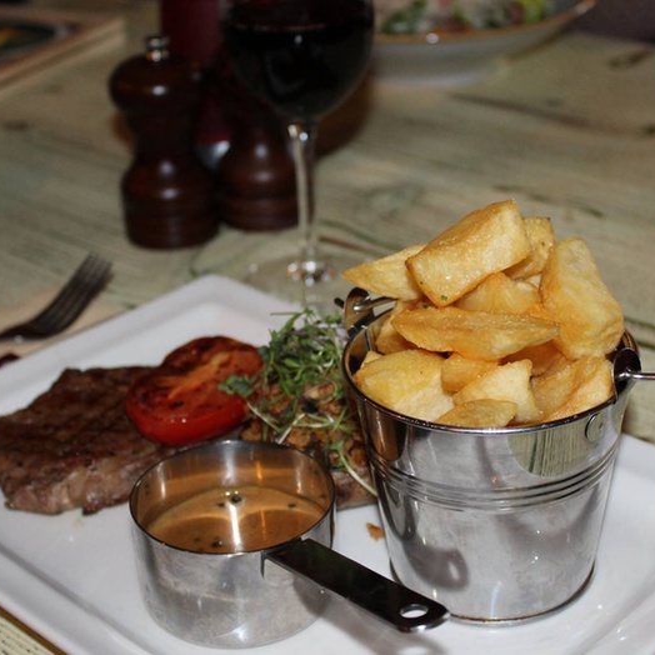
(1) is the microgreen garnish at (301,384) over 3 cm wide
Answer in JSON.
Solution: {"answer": true}
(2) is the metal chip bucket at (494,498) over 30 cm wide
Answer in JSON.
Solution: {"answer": false}
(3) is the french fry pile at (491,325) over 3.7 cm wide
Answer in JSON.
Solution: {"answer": true}
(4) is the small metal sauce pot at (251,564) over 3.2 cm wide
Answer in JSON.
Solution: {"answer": true}
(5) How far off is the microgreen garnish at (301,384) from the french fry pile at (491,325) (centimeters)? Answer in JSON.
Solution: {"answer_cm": 14.5}
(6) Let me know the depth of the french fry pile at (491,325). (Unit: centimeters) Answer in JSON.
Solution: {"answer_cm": 56.3}
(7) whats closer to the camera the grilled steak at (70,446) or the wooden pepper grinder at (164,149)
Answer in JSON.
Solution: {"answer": "grilled steak"}
